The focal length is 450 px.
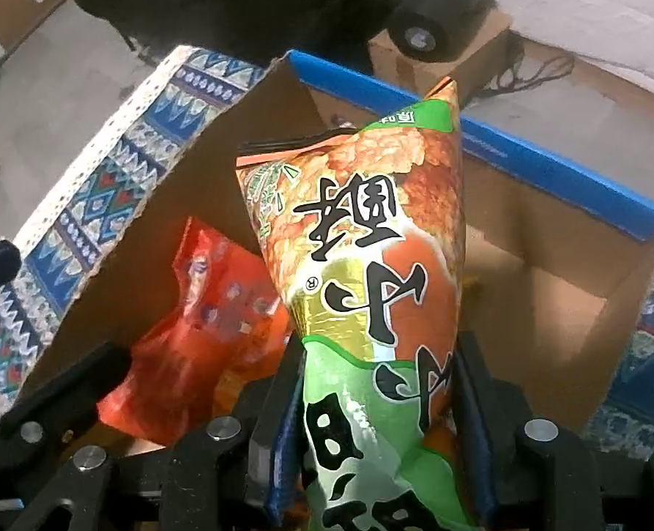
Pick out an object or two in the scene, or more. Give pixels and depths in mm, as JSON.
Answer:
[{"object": "orange-green bag", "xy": [371, 315], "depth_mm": 90}, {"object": "box", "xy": [576, 284], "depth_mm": 245}]

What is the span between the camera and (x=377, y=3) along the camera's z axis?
67.5 centimetres

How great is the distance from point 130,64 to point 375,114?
4.055ft

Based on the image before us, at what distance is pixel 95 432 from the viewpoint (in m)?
0.27

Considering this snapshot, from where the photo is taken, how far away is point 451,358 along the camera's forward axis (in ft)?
0.31

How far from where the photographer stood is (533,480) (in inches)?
2.56

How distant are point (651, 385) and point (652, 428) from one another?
26mm

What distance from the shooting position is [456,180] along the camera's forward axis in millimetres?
112

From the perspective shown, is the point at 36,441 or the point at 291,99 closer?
the point at 36,441

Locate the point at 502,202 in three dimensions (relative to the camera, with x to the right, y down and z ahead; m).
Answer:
(0.094, -0.033, 0.227)

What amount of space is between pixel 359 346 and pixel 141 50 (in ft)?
4.21

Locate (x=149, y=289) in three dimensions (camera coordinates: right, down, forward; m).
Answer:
(-0.105, 0.015, 0.251)

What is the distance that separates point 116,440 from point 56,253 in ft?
0.71

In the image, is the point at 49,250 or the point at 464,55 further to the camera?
the point at 464,55

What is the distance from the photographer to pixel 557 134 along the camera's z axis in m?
0.70

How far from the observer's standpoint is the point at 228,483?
0.07 meters

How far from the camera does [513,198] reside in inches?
8.51
